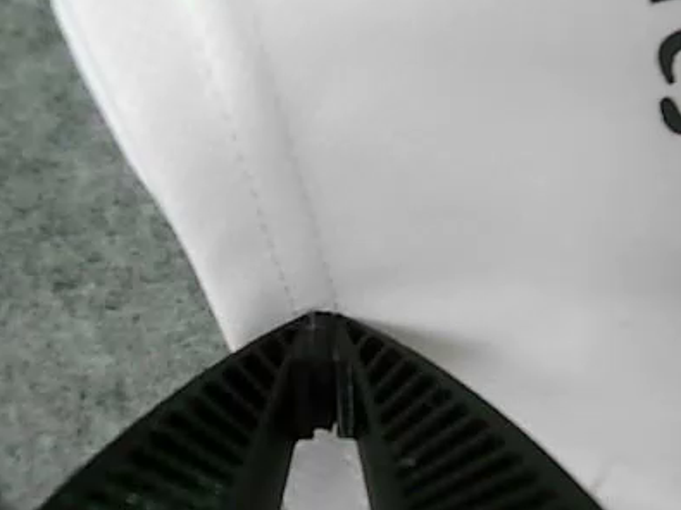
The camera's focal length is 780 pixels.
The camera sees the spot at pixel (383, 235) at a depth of 0.120m.
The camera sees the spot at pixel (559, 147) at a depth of 0.114m.
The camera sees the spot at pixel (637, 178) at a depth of 0.115m.
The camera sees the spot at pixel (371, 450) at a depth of 0.102m.
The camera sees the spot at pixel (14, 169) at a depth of 0.115m.
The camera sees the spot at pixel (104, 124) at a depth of 0.112m.
